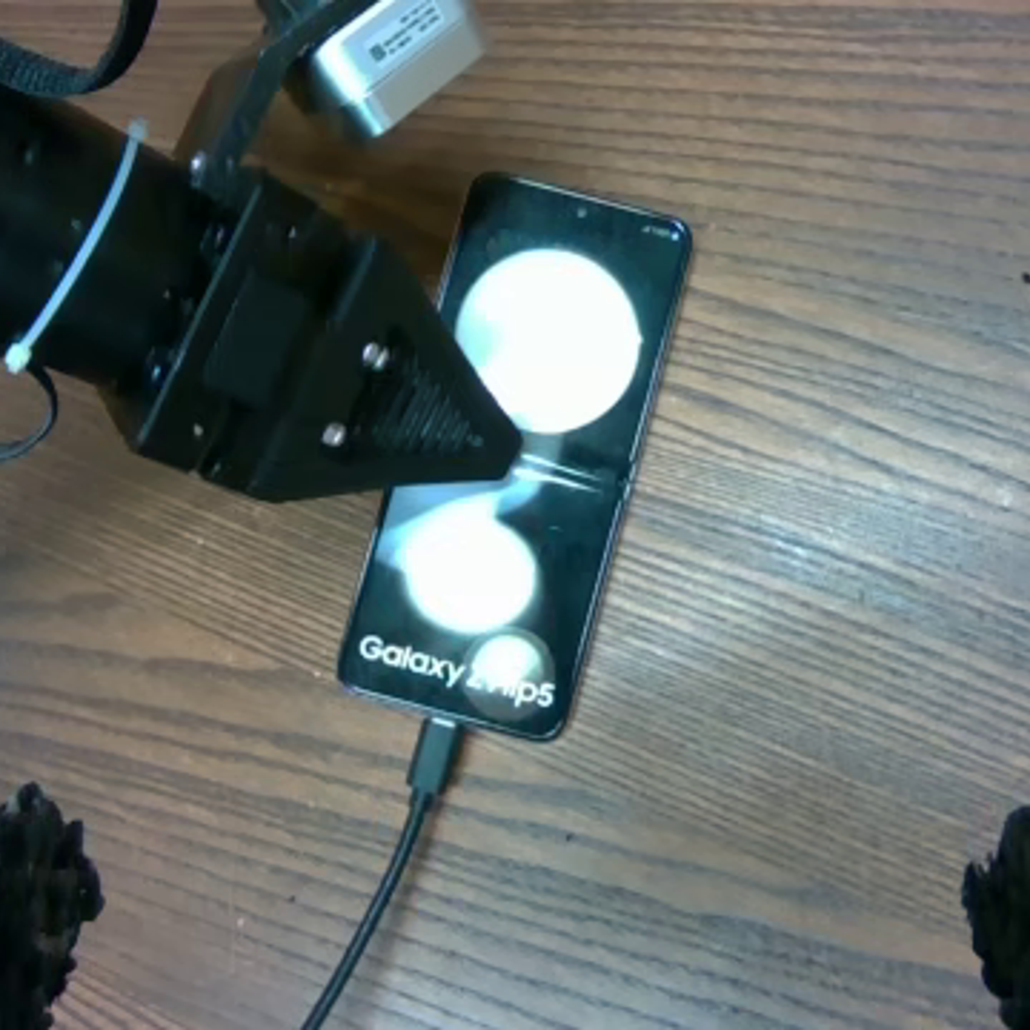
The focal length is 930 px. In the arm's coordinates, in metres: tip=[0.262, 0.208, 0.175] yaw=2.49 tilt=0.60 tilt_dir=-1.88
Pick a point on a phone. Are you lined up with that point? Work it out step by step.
Phone: at (476, 605)
Where the gripper would land if it went straight down: (687, 709)
Gap right in the image ~ -0.063 m
Gap up in the image ~ 0.030 m
Image right, in the arm's axes = (cos(yaw), sin(yaw)) = (cos(2.49), sin(2.49)) = (-0.795, 0.606)
Image up, in the arm's axes = (-sin(yaw), cos(yaw)) = (-0.606, -0.795)
Move = gap right * image right + gap up * image up = -0.063 * (-0.795, 0.606) + 0.030 * (-0.606, -0.795) = (0.032, -0.062) m
Goal = tip + move = (0.262, 0.208) + (0.032, -0.062) = (0.294, 0.146) m
Distance to move = sqrt(0.032**2 + (-0.062)**2) = 0.070 m
Lined up (within 0.02 m)? 0.070 >= 0.02, so no
